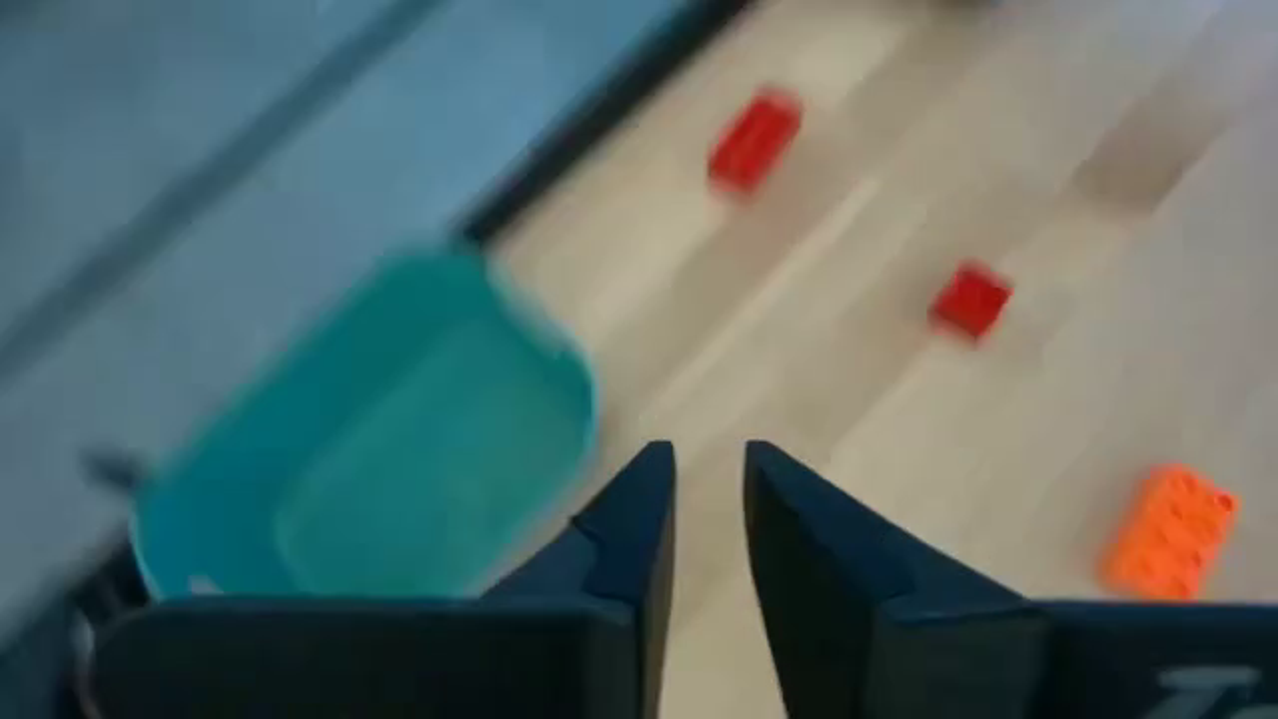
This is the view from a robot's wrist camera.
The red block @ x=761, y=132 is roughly 4 centimetres across.
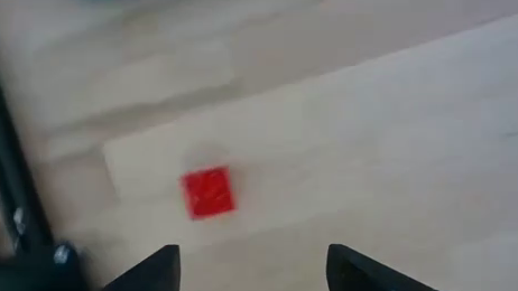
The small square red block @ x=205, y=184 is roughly 3 centimetres across.
